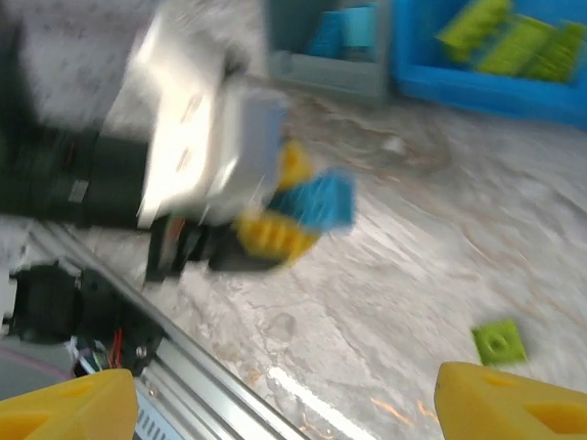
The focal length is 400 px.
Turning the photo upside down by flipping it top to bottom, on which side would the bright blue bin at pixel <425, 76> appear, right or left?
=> right
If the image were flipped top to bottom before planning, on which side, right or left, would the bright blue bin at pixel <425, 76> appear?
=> right
